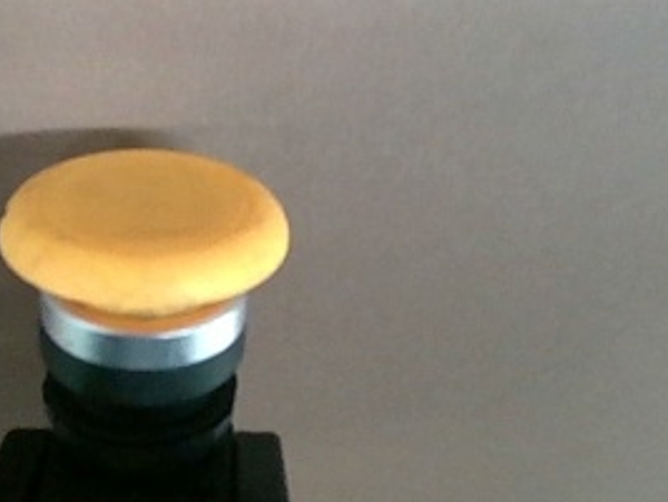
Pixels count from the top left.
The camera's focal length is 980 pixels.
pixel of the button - (x=144, y=229)
